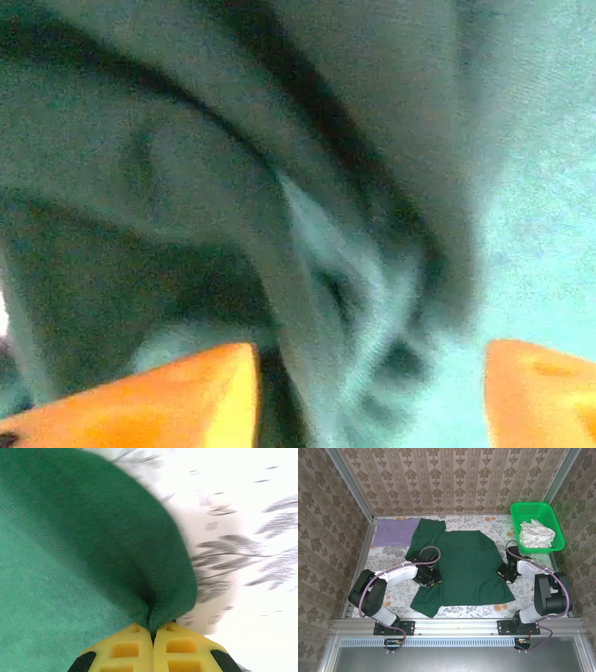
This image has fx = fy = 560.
- TCP approach offset of the green shirt at (326, 246): 2.6 centimetres.
- fingertip-to-green shirt at (326, 246) lateral offset: 0.9 centimetres left.
- up-down alignment to the green shirt at (326, 246), tool frame: 0.6 centimetres up.
